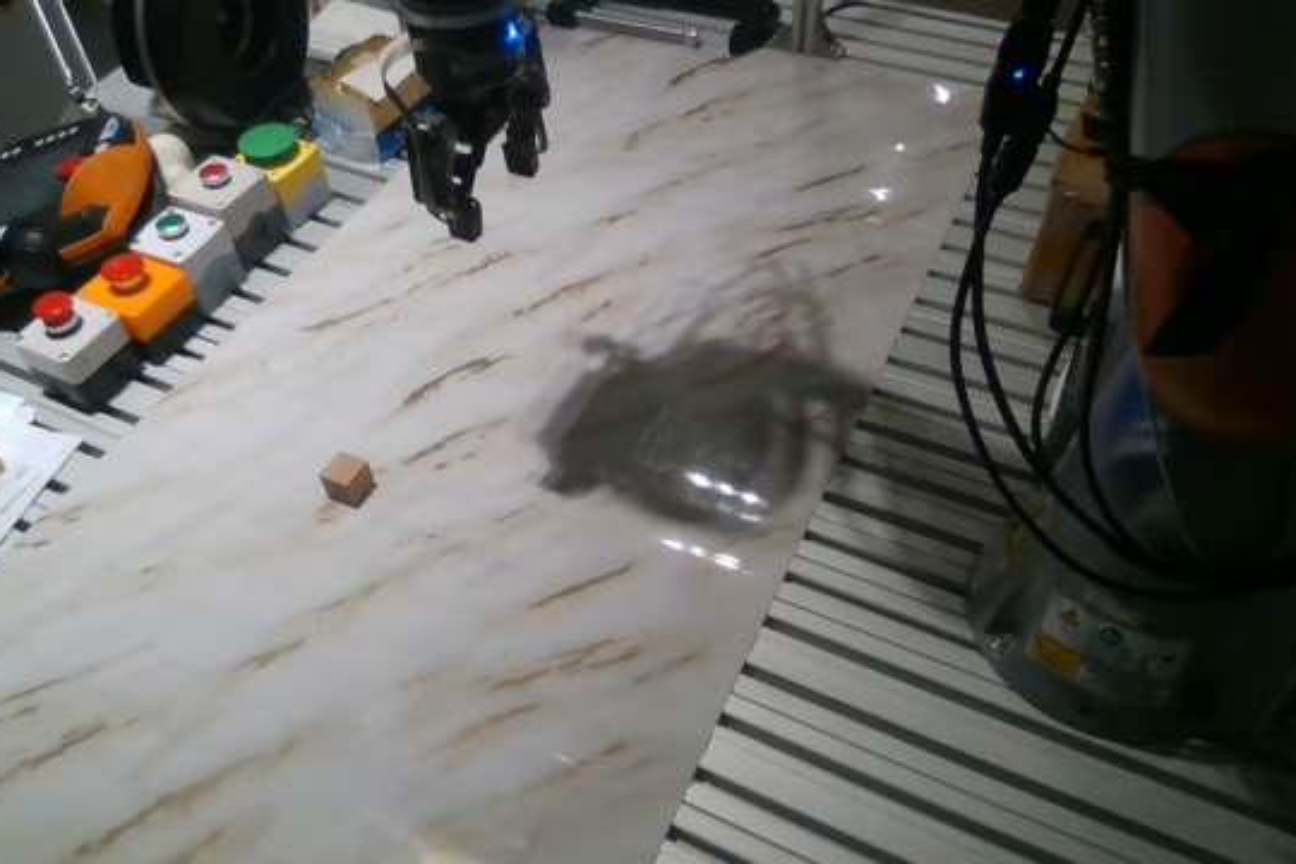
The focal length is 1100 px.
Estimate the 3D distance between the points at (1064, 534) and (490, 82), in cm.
47.6
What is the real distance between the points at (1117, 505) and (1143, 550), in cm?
3.1
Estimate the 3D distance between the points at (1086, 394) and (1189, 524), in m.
0.10
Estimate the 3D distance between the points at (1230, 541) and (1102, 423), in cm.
9.9
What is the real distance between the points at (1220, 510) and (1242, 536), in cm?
2.0
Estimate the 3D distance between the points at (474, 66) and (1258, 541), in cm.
56.9
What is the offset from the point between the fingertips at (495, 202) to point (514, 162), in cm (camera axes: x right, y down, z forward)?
1.2, -3.7, 2.1
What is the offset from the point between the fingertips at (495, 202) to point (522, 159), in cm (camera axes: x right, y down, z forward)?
1.9, -3.7, 1.6
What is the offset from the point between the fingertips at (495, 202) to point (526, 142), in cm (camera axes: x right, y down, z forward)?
2.4, -4.6, 0.1
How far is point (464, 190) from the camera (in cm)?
78.1
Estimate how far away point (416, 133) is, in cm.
73.7
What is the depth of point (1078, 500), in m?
0.69
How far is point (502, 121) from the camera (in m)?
0.80
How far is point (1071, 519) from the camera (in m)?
0.70
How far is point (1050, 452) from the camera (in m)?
0.72
